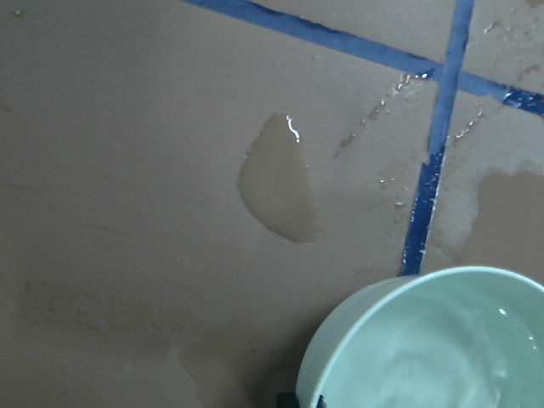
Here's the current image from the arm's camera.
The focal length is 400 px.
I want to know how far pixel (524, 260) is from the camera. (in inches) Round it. 8 in
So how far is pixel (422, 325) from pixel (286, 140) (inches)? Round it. 4 in
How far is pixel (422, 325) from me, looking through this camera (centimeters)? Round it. 19 cm
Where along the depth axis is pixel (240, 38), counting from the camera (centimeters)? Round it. 19 cm
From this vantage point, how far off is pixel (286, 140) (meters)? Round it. 0.19 m
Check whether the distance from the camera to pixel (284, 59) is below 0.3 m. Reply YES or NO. YES
